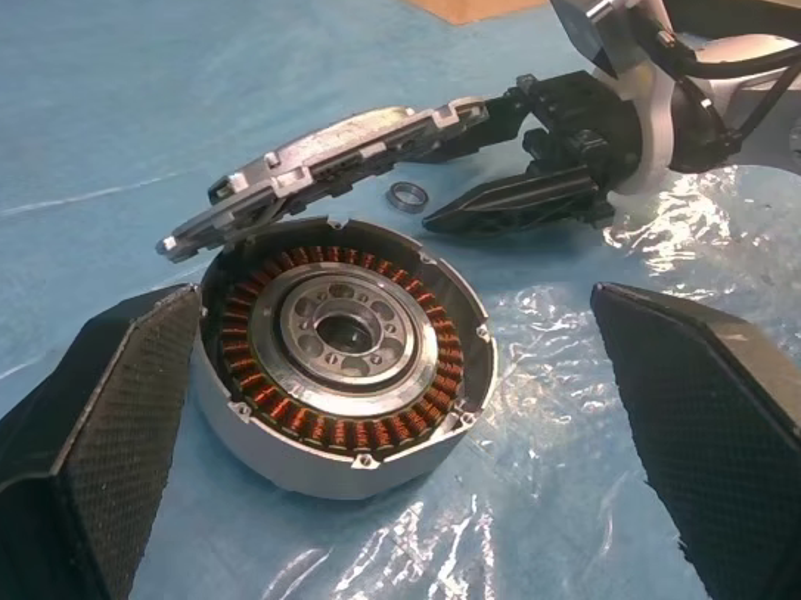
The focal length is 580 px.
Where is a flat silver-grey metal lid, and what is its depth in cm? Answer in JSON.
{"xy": [329, 158], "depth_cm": 14.1}
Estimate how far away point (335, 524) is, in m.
0.175
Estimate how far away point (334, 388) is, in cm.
16.4
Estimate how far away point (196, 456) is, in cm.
17.9
